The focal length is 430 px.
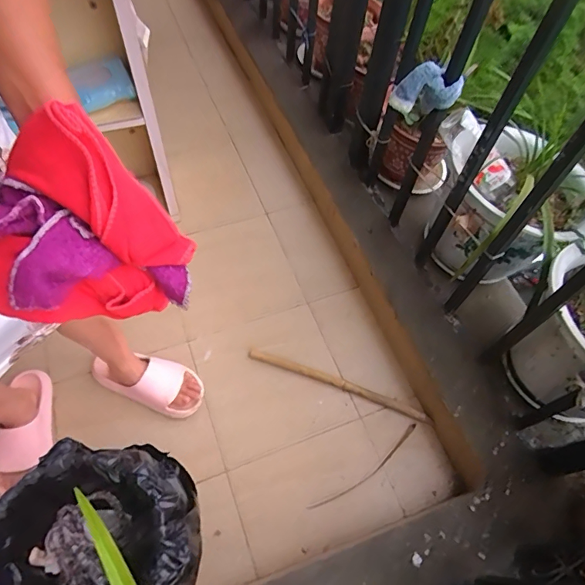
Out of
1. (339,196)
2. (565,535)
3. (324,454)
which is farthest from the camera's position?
(339,196)

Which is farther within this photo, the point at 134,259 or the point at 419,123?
the point at 419,123

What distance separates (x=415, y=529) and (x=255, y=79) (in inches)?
52.53

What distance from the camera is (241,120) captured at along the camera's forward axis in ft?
4.589

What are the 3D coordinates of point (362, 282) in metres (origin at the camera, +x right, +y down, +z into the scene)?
(0.171, -0.026, 1.053)

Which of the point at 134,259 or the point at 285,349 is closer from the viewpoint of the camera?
the point at 134,259

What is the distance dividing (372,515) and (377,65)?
939 millimetres

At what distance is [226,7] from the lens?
1614 mm

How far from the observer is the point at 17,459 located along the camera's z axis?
813 mm

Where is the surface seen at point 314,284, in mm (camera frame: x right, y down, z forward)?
(56, -21, 1093)

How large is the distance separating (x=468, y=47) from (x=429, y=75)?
65 mm

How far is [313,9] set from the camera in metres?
1.150

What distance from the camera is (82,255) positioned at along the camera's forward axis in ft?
1.099

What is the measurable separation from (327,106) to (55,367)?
920mm

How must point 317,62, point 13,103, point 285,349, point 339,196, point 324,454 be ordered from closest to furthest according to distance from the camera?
1. point 13,103
2. point 324,454
3. point 285,349
4. point 339,196
5. point 317,62

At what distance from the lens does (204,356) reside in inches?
38.41

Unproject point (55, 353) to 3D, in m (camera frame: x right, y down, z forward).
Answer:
(-0.521, 0.135, 0.945)

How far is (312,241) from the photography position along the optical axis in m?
1.161

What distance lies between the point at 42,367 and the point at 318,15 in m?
1.107

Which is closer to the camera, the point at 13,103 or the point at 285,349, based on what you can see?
the point at 13,103

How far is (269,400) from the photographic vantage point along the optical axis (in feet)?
3.064

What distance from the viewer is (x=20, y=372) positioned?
90.0 cm

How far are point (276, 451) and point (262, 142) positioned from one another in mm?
939
